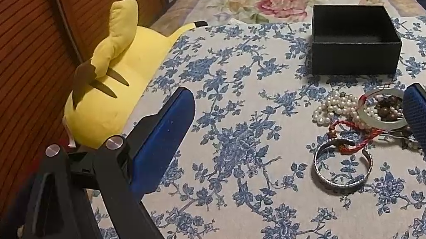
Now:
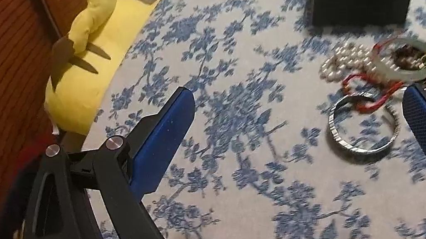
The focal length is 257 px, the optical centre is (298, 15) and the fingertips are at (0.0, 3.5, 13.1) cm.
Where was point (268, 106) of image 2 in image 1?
[266, 143]
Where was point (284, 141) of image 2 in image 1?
[276, 172]
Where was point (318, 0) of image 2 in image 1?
[316, 52]
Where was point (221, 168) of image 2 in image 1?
[224, 189]
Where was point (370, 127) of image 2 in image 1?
[348, 166]
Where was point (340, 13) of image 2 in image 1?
[335, 64]
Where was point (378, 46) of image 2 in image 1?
[364, 97]
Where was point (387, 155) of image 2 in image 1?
[359, 190]
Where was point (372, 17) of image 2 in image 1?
[365, 69]
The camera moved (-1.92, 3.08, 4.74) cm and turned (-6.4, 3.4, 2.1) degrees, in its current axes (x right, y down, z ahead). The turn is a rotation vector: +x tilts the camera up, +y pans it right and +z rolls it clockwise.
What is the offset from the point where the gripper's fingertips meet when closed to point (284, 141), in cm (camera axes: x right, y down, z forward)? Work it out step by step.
In image 1: (276, 172)
Lens distortion: significant, but it mostly cancels in the depth
Corrected for the turn = (276, 172) rotated by (6.4, -3.4, -2.1) degrees = (267, 137)
Parallax in x = 267 - 284 = -17 px
Pixels from centre = 267 - 298 = -31 px
Depth = (focal length * move right - pixels from centre * move ahead) / parallax = (257 * (-1.92) - (-31) * 4.74) / (-17) = (-493.44 - (-146.94)) / (-17) = -346.5 / (-17) = 20.4 cm
Right of the camera ~ -1.3 cm
Down from the camera ~ 11.0 cm
Offset = (right, down, depth) - fingertips = (-1.3, 11.0, 20.4) - (0.0, 3.5, 13.1) = (-1.3, 7.5, 7.3) cm
Between the fingers? no
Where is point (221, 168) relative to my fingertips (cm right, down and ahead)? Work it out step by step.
In image 1: (224, 189)
Lens distortion: too large to triangulate
Depth by eye ~ 17.4 cm
Right of the camera ~ -6.3 cm
Down from the camera ~ 12.3 cm
Offset = (right, down, depth) - fingertips = (-6.3, 12.3, 17.4) - (0.0, 3.5, 13.1) = (-6.3, 8.8, 4.3) cm
Between the fingers? no
